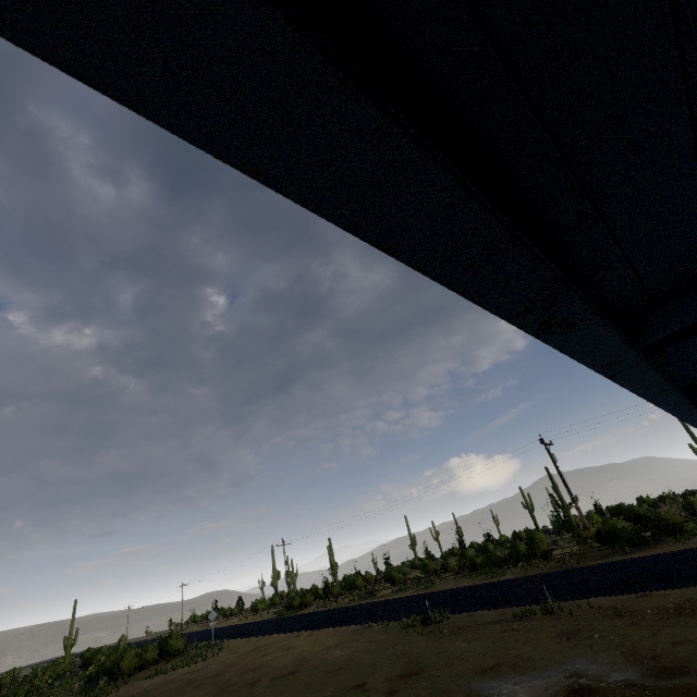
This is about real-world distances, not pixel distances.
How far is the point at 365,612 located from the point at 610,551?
1703cm

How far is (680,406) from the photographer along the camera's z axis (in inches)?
155

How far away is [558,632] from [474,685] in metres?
3.88

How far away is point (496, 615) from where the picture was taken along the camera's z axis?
48.6 feet

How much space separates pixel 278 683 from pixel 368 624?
6.96 meters

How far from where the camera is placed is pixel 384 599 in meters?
30.5

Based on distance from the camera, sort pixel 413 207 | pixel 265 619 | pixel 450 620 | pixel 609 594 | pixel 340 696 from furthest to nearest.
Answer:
pixel 265 619
pixel 450 620
pixel 609 594
pixel 340 696
pixel 413 207

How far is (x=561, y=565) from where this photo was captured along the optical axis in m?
23.1

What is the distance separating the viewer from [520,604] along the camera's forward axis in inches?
597

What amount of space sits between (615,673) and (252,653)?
74.0 feet

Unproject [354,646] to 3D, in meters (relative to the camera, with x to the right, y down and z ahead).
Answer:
(0.28, 14.17, 16.58)

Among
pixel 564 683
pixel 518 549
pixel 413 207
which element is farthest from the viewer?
pixel 518 549

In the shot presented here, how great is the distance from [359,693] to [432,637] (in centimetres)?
509

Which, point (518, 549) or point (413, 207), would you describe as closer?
point (413, 207)

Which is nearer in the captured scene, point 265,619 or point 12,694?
point 12,694

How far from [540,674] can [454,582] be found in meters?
23.3

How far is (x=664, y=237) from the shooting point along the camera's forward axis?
65.5 inches

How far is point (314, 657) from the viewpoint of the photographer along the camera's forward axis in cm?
1688

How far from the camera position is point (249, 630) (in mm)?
35656

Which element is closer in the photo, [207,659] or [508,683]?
[508,683]

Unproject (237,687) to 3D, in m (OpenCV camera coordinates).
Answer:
(-4.90, 15.03, 15.44)

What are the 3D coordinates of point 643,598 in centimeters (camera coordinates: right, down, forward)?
(994, 843, 1176)

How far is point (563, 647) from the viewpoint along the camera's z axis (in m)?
9.77
